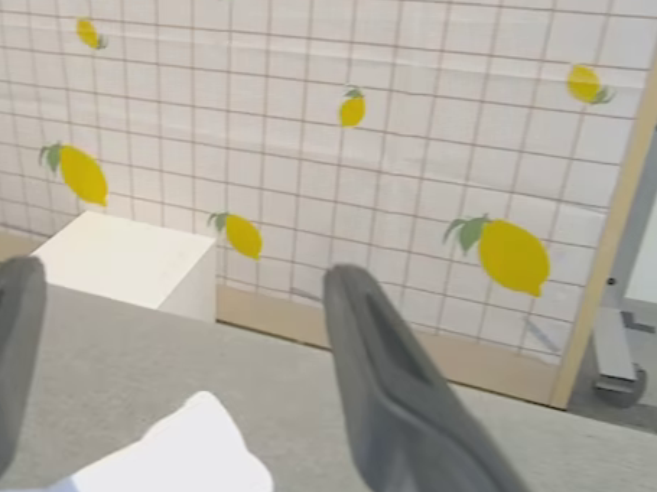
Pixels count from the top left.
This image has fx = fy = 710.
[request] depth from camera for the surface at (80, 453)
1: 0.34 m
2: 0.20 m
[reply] 1
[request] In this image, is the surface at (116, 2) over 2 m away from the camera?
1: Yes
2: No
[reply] 2
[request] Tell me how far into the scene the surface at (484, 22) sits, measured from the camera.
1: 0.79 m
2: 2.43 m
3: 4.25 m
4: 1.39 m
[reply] 1
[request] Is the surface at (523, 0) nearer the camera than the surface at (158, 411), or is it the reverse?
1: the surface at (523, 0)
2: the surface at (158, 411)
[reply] 2
